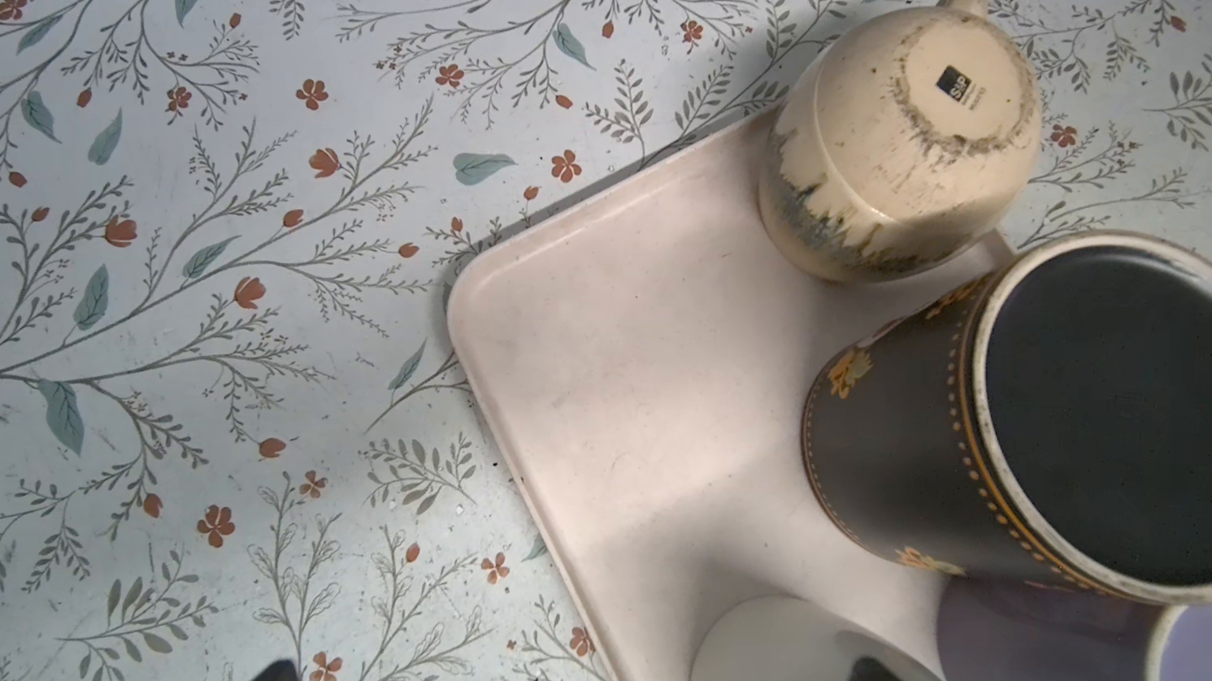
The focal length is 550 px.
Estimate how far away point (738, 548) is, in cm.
25.5
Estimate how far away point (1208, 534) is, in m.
0.150
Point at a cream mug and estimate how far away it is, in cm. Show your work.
Position in the image: (897, 137)
Edge pixels: (833, 43), (960, 250)
Size in pixels = √((960 − 833)² + (250 − 43)²) = 243 px
Actual size ≈ 9.3 cm
Distance = focal length × actual size ÷ size in pixels = 550 × 9.3 ÷ 243 = 21.0 cm
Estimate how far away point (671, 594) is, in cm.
25.0
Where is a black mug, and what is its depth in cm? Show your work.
Position in the image: (1135, 415)
Edge pixels: (1041, 582), (1094, 233)
Size in pixels = √((1094 − 1041)² + (582 − 233)²) = 353 px
Actual size ≈ 9.9 cm
Distance = focal length × actual size ÷ size in pixels = 550 × 9.9 ÷ 353 = 15.4 cm
